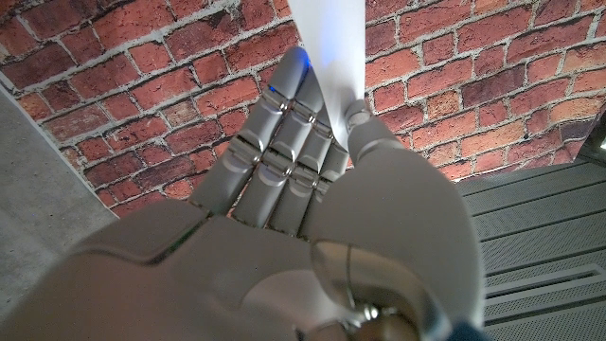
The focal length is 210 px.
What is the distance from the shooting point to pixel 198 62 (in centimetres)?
55.1

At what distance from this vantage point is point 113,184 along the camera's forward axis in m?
0.685

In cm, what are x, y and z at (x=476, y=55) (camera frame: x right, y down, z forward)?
(44.8, -29.9, 55.6)

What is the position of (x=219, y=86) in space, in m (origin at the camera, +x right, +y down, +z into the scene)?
(-0.238, -0.229, 0.571)

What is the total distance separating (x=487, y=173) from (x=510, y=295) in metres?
0.812

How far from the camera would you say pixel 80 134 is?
0.613 metres

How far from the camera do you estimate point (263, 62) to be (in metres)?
0.543

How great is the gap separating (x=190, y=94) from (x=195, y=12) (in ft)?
0.589

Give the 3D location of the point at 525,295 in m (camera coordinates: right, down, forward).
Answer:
(1.075, 0.533, 1.038)

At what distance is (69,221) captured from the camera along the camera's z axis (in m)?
0.623

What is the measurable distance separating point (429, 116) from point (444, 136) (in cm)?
7.9

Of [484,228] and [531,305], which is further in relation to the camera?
[484,228]

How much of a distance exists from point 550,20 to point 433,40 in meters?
0.296

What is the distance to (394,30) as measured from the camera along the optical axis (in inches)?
20.49

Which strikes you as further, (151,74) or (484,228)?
(484,228)

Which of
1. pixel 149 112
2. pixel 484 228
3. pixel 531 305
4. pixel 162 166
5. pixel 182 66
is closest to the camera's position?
pixel 182 66

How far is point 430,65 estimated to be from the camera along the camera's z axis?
1.824 ft

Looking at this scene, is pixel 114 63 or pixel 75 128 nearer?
pixel 114 63

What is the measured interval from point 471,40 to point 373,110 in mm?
284

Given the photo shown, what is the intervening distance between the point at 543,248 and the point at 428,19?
1.407 m

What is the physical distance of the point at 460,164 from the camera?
65.1 cm

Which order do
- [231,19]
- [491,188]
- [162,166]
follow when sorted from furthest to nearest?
[491,188]
[162,166]
[231,19]

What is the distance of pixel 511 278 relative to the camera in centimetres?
110.8
